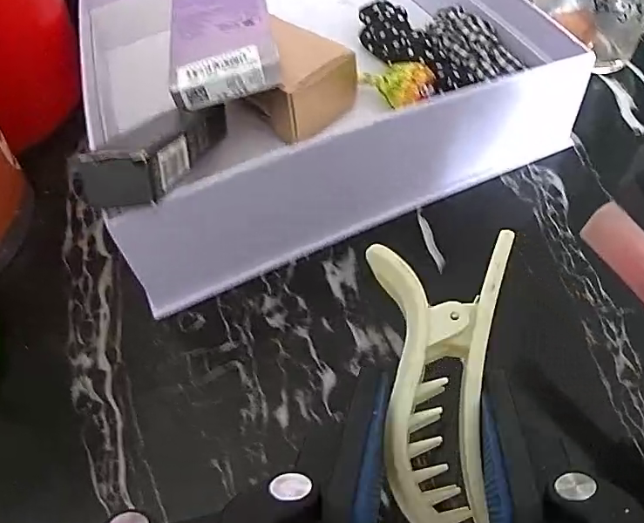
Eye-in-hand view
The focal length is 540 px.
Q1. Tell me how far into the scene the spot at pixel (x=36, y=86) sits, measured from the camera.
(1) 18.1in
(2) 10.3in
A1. (2)

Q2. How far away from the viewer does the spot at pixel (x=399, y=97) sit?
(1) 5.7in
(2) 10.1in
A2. (2)

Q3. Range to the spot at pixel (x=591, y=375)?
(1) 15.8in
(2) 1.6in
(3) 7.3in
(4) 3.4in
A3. (3)

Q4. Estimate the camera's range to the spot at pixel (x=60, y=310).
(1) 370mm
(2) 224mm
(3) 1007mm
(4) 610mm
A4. (2)

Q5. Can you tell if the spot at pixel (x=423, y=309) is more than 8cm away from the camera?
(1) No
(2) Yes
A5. (2)

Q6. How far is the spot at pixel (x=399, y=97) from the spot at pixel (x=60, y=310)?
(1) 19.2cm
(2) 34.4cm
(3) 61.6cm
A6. (1)

